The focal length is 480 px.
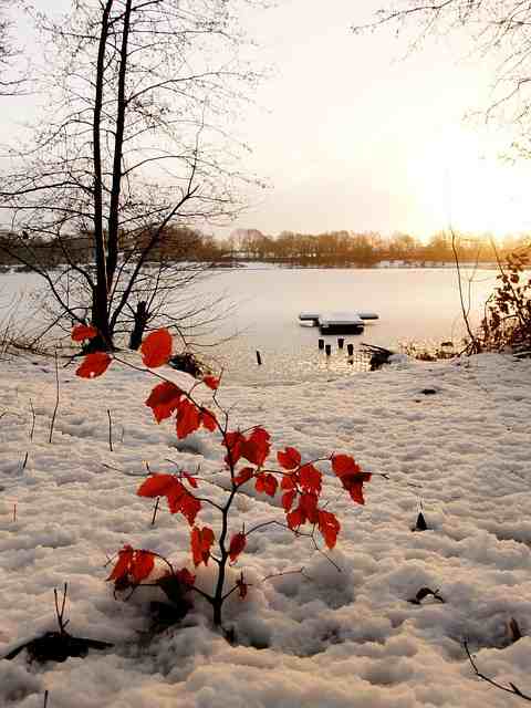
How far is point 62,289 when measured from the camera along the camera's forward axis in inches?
360

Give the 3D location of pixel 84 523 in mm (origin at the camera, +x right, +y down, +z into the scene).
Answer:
(-934, 877, 2475)

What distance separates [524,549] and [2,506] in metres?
2.74

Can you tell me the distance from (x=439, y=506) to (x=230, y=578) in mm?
1473

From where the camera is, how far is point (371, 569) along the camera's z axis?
86.7 inches

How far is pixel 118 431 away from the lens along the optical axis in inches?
158

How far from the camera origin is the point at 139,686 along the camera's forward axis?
4.80 ft

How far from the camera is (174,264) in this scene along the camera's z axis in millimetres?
9836

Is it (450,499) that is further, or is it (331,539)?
(450,499)

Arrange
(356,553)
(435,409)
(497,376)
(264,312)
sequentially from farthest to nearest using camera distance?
(264,312)
(497,376)
(435,409)
(356,553)

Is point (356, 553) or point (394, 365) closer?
point (356, 553)

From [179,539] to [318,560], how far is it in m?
0.68

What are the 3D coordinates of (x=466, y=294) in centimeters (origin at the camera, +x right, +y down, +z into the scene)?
(1280, -377, 3056)

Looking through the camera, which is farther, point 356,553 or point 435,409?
point 435,409

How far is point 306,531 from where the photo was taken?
2.51m

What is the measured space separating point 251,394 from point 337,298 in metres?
25.4

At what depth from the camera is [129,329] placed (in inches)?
407

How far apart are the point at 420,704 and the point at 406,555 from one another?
0.96 m

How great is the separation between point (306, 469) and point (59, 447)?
7.63 feet

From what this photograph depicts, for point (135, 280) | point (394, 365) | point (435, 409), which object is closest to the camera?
point (435, 409)

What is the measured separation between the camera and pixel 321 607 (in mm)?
1934

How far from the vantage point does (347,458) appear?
1849 millimetres

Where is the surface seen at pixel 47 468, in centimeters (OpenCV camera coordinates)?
(-146, 76, 320)
